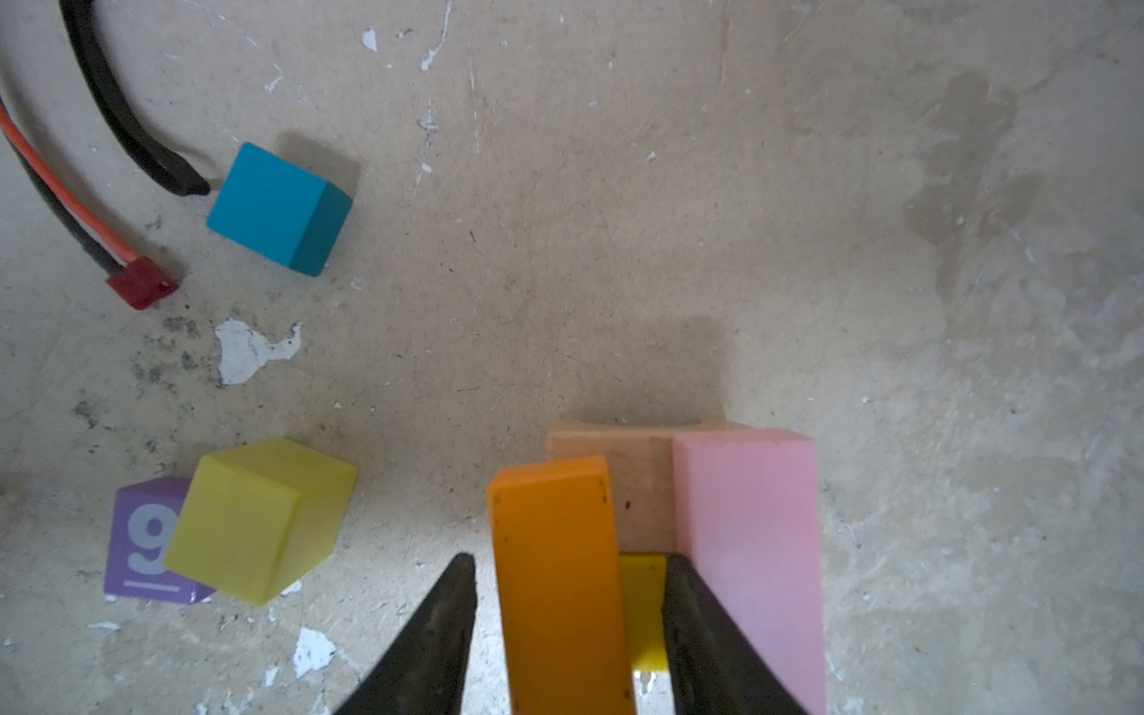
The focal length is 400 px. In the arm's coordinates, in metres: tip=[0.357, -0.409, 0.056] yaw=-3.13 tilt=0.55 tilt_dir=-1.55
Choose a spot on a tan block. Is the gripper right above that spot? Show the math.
Tan block: at (633, 448)
Going straight down, the gripper lands at: (566, 584)
Error right in the image ≈ 0.017 m
Error up in the image ≈ 0.029 m
Image right, in the arm's axes = (cos(yaw), sin(yaw)) = (cos(-3.13), sin(-3.13)) = (-1.000, -0.012)
Image up, in the arm's axes = (-sin(yaw), cos(yaw)) = (0.012, -1.000)
Move = error right * image right + error up * image up = 0.017 * (-1.000, -0.012) + 0.029 * (0.012, -1.000) = (-0.017, -0.029) m
New position = tip + move = (0.357, -0.409) + (-0.017, -0.029) = (0.340, -0.438) m
Length of the move = sqrt((-0.017)^2 + (-0.029)^2) = 0.034 m
Lined up (within 0.02 m)? 0.034 >= 0.02, so no
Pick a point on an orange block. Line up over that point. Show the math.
Orange block: at (546, 616)
Going straight down, the gripper lands at: (566, 584)
Error right in the image ≈ -0.004 m
Error up in the image ≈ -0.001 m
Image right, in the arm's axes = (cos(yaw), sin(yaw)) = (cos(-3.13), sin(-3.13)) = (-1.000, -0.012)
Image up, in the arm's axes = (-sin(yaw), cos(yaw)) = (0.012, -1.000)
Move = error right * image right + error up * image up = -0.004 * (-1.000, -0.012) + (-0.001) * (0.012, -1.000) = (0.004, 0.001) m
New position = tip + move = (0.357, -0.409) + (0.004, 0.001) = (0.361, -0.408) m
Length of the move = sqrt(0.004^2 + 0.001^2) = 0.004 m
Lined up already (within 0.02 m)? 0.004 < 0.02, so yes
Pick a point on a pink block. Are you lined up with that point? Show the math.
Pink block: at (745, 472)
Going straight down, the gripper lands at: (566, 584)
Error right in the image ≈ 0.040 m
Error up in the image ≈ 0.026 m
Image right, in the arm's axes = (cos(yaw), sin(yaw)) = (cos(-3.13), sin(-3.13)) = (-1.000, -0.012)
Image up, in the arm's axes = (-sin(yaw), cos(yaw)) = (0.012, -1.000)
Move = error right * image right + error up * image up = 0.040 * (-1.000, -0.012) + 0.026 * (0.012, -1.000) = (-0.040, -0.026) m
New position = tip + move = (0.357, -0.409) + (-0.040, -0.026) = (0.317, -0.435) m
Length of the move = sqrt((-0.040)^2 + (-0.026)^2) = 0.048 m
Lined up (within 0.02 m)? 0.048 >= 0.02, so no
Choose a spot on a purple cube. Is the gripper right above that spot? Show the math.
Purple cube: at (149, 502)
Going straight down, the gripper lands at: (566, 584)
Error right in the image ≈ -0.128 m
Error up in the image ≈ 0.010 m
Image right, in the arm's axes = (cos(yaw), sin(yaw)) = (cos(-3.13), sin(-3.13)) = (-1.000, -0.012)
Image up, in the arm's axes = (-sin(yaw), cos(yaw)) = (0.012, -1.000)
Move = error right * image right + error up * image up = -0.128 * (-1.000, -0.012) + 0.010 * (0.012, -1.000) = (0.128, -0.008) m
New position = tip + move = (0.357, -0.409) + (0.128, -0.008) = (0.485, -0.417) m
Length of the move = sqrt(0.128^2 + (-0.008)^2) = 0.128 m
Lined up (within 0.02 m)? 0.128 >= 0.02, so no
